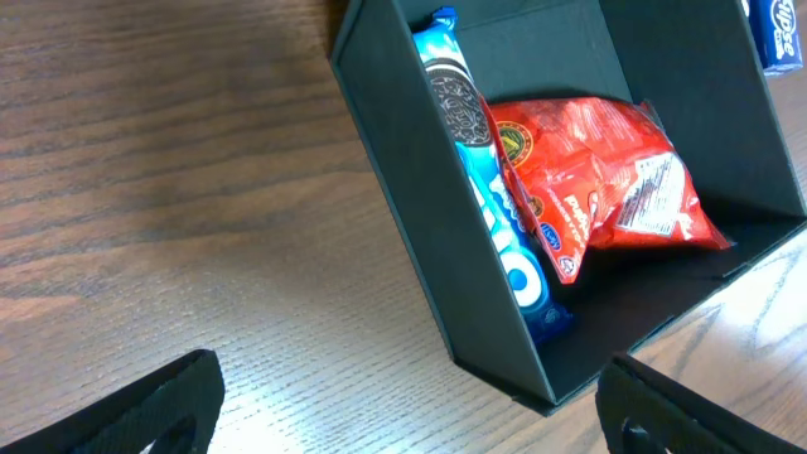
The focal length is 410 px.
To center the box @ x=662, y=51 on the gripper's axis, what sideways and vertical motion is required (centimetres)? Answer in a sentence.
In the gripper frame, pointing the fingers straight at the box @ x=662, y=51 calls for a shift of 16.3 centimetres right and 6.0 centimetres up.
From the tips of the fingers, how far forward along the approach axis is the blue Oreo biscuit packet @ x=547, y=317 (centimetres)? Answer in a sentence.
Along the tool axis, the blue Oreo biscuit packet @ x=547, y=317 sits beyond the tool tip by 9.5 centimetres.
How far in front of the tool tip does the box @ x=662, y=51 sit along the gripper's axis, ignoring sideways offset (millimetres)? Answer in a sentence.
Moving straight along its axis, the tool tip reaches the level of the box @ x=662, y=51 after 212 millimetres.
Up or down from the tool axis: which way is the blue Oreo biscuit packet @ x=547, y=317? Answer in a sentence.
In the gripper's own frame, the vertical direction toward the blue Oreo biscuit packet @ x=547, y=317 is down.
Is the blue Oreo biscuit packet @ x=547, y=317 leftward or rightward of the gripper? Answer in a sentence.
To reach the blue Oreo biscuit packet @ x=547, y=317, the hand has to go right.
